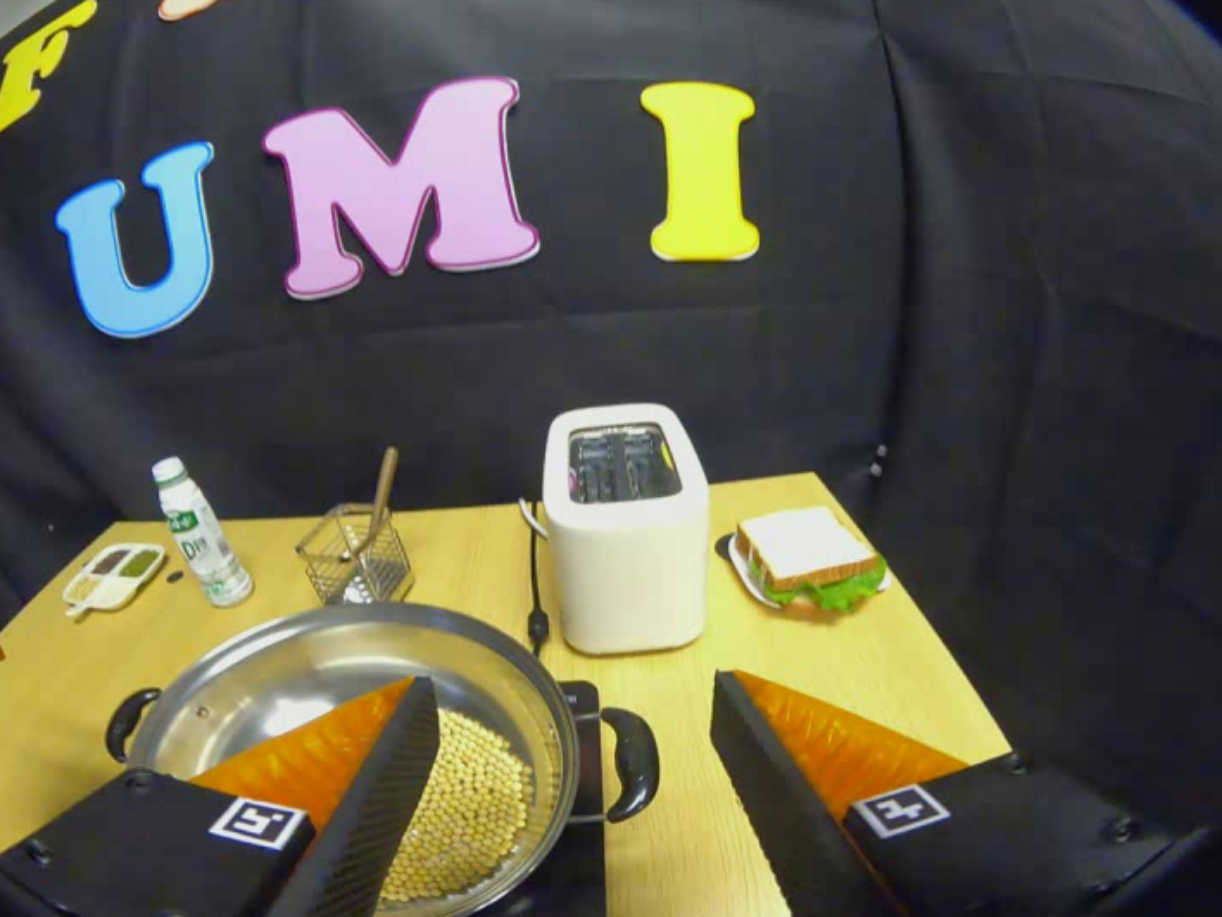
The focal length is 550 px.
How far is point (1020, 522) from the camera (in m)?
0.61
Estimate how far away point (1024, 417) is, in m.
0.59
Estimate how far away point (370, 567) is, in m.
0.51
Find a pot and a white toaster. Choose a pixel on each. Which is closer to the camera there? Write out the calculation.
Pot: at (323, 657), depth ~ 34.3 cm
White toaster: at (622, 470), depth ~ 45.2 cm
Depths: 34.3 < 45.2
Closer to the camera: pot
